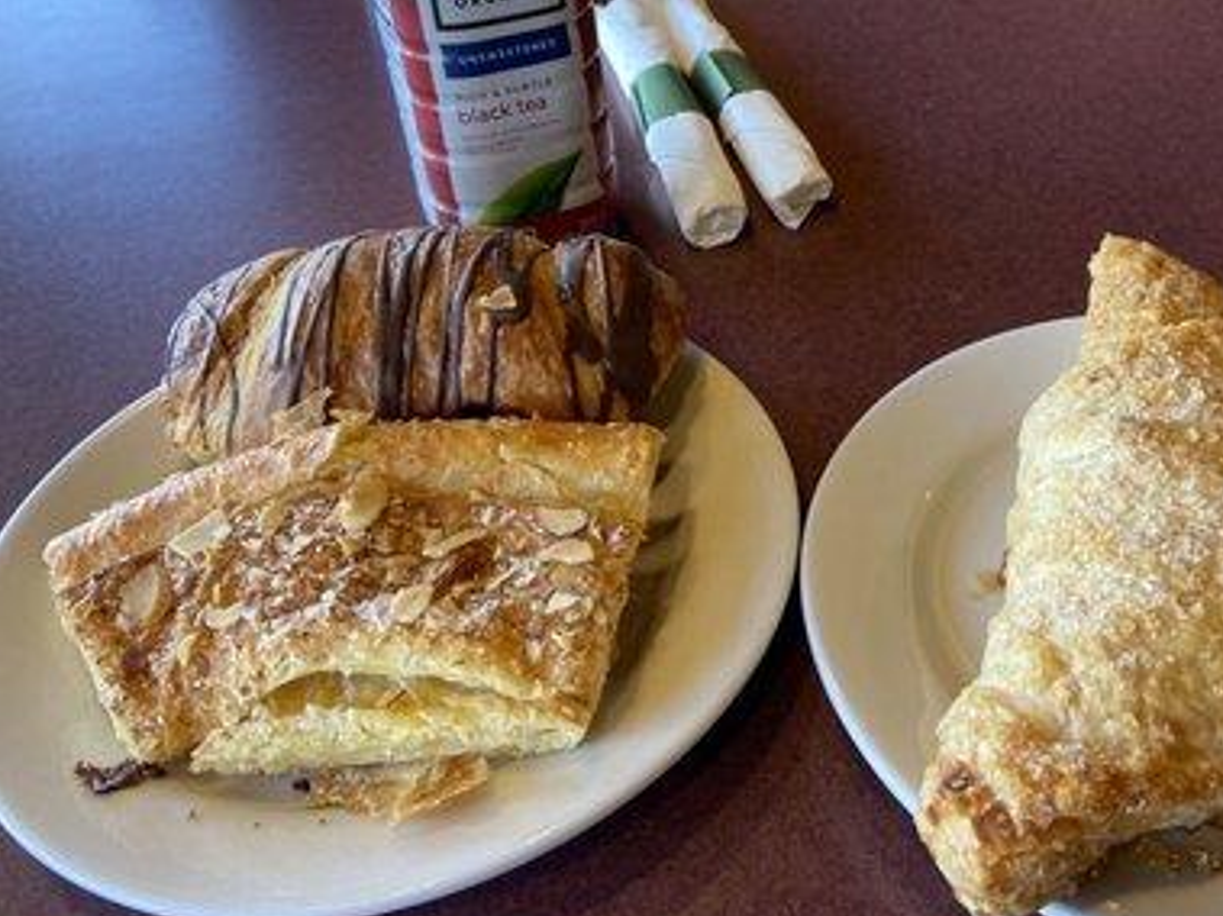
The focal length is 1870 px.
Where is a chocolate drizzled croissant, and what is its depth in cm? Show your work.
Position in the image: (424, 333)
Endpoints: (172, 359), (682, 308)
Apparent size = sqrt((682 - 172)^2 + (359 - 308)^2) = 513 px
Real size: about 12.8 cm
Distance from the camera = focal length * real size / apparent size = 1870 * 12.8 / 513 = 46.7 cm
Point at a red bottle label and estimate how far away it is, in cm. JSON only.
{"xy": [475, 1], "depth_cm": 49.3}
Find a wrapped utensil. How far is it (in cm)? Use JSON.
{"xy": [734, 85], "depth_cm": 62.0}
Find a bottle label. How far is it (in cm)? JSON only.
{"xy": [501, 33], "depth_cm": 50.1}
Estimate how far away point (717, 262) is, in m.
0.576
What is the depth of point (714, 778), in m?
0.426
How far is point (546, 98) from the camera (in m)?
0.518
